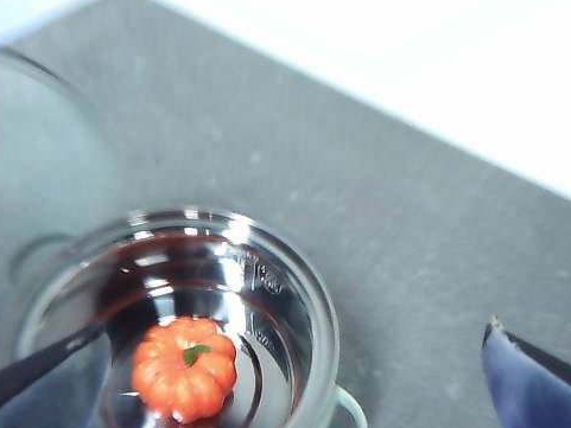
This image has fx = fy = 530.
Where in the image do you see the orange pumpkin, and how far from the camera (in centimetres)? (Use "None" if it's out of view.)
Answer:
[185, 369], 39 cm
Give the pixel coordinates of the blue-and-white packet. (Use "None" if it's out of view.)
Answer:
None
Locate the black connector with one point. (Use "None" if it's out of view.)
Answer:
None
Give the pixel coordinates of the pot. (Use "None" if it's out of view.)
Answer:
[316, 295]
